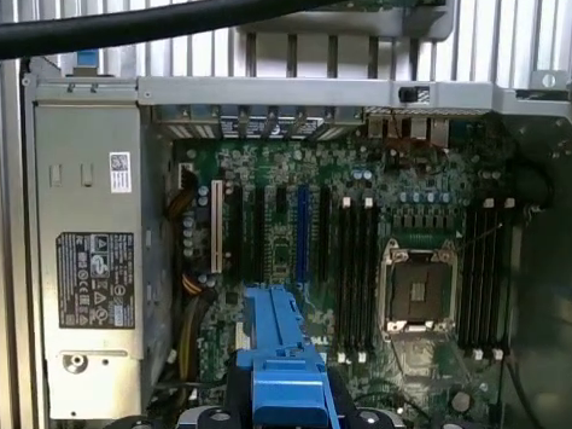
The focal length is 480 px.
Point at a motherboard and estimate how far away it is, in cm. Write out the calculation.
Location: (383, 224)
Edge pixels: (184, 275), (507, 271)
Span in the image = sqrt((507 - 184)^2 + (275 - 271)^2) = 323 px
Real span ≈ 31.7 cm
Distance = focal length * real span / span in the image = 480 * 31.7 / 323 = 47.1 cm
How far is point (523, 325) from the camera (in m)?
0.447
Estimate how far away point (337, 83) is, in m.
0.295
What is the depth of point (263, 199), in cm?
44.6
